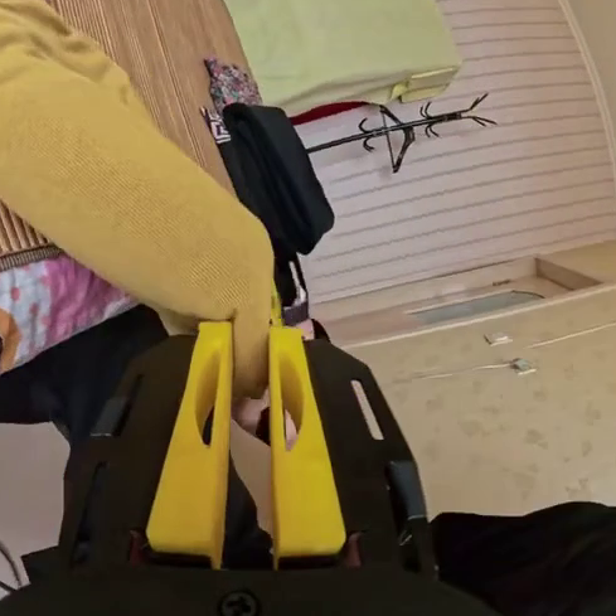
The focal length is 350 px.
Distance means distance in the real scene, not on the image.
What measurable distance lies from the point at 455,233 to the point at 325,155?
112.3 cm

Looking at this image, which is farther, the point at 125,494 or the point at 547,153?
the point at 547,153

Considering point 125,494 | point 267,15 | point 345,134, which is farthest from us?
point 345,134

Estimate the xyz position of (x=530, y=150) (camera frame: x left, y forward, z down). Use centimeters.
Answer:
(-177.9, 238.5, -123.3)

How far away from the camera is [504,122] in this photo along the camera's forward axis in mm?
2334

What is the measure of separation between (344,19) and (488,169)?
58.07 inches

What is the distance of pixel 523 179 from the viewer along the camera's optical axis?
2456mm

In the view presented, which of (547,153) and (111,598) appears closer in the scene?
(111,598)

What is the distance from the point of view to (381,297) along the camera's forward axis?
268.8 cm

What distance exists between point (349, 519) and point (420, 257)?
9.031ft

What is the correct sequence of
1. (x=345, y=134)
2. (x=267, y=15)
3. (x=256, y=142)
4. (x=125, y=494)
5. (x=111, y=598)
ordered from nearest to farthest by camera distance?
(x=111, y=598) < (x=125, y=494) < (x=256, y=142) < (x=267, y=15) < (x=345, y=134)

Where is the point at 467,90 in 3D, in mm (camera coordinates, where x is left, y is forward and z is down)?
(-1240, 2279, -1621)

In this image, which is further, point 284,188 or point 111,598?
point 284,188

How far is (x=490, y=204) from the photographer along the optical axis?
8.266 feet

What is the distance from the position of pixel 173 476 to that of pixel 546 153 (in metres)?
3.29

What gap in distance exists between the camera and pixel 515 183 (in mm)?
2466

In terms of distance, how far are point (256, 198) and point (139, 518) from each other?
0.76m

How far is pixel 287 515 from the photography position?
64mm

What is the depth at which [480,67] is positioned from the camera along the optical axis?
2.23 meters

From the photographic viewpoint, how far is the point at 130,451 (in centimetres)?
6.9

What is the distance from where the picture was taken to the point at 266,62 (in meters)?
1.75

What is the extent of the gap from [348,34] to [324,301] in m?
1.86

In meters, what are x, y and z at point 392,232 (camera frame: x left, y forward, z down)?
(-0.629, 2.585, -0.556)
